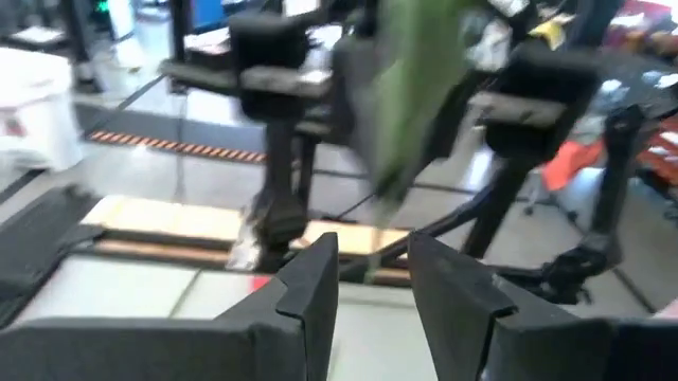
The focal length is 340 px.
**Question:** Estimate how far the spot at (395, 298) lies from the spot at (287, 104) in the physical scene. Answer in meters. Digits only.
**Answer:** 0.520

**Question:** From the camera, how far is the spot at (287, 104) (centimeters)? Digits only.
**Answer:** 19.7

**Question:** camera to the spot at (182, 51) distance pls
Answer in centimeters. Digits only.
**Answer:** 105.8

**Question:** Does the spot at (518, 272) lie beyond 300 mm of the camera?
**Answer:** yes

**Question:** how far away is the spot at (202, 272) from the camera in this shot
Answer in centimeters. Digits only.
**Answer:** 61.0

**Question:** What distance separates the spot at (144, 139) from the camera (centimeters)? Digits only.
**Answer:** 247.1

